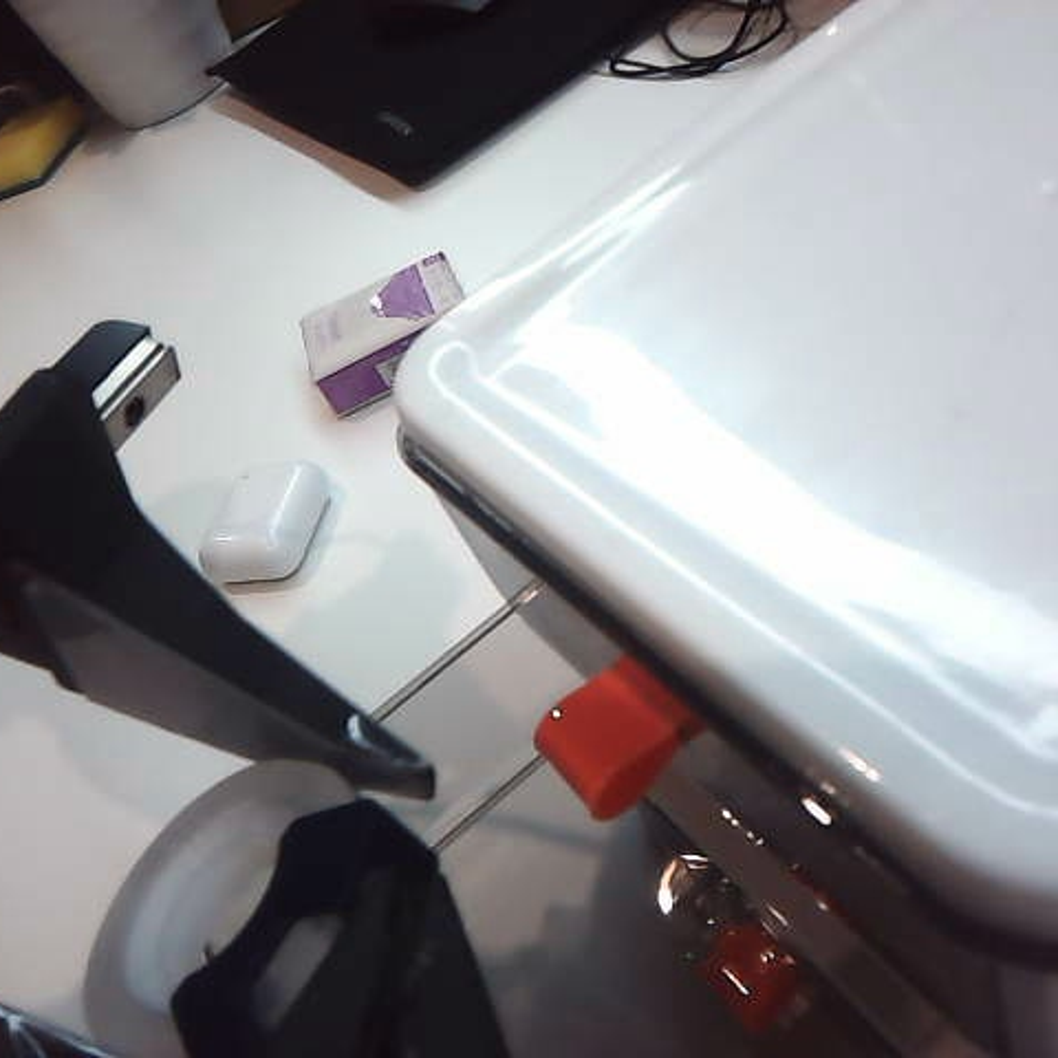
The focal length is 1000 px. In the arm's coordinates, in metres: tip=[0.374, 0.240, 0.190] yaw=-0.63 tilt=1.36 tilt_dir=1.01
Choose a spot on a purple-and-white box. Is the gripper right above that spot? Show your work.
Purple-and-white box: pixel (355, 336)
Where the gripper would land: (429, 932)
Error right in the picture ≈ -0.112 m
Error up in the picture ≈ 0.330 m
Picture right, in the arm's axes = (cos(yaw), sin(yaw)) = (cos(-0.63), sin(-0.63)) = (0.808, -0.589)
Picture up, in the arm's axes = (-sin(yaw), cos(yaw)) = (0.589, 0.808)
Move = error right × picture right + error up × picture up = -0.112 × (0.808, -0.589) + 0.330 × (0.589, 0.808) = (0.104, 0.333) m
Target = tip + move = (0.374, 0.240) + (0.104, 0.333) = (0.478, 0.573) m
Length of the move = √(0.104² + 0.333²) = 0.349 m
Lined up (within 0.02 m)? 0.349 ≥ 0.02, so no
